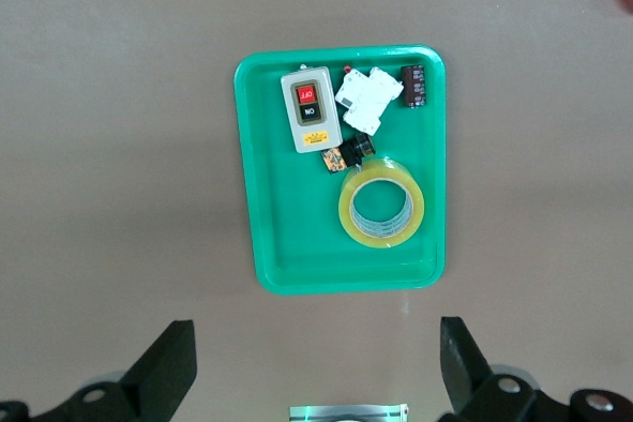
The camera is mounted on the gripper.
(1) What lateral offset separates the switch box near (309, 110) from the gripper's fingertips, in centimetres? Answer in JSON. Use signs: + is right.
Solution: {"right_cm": -3.5}
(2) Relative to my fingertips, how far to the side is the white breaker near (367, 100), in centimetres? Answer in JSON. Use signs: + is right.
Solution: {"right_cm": 3.7}
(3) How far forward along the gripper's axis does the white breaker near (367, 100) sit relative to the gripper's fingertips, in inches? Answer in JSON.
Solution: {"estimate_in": 14.2}
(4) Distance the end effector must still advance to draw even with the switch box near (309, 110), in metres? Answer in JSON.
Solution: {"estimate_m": 0.345}
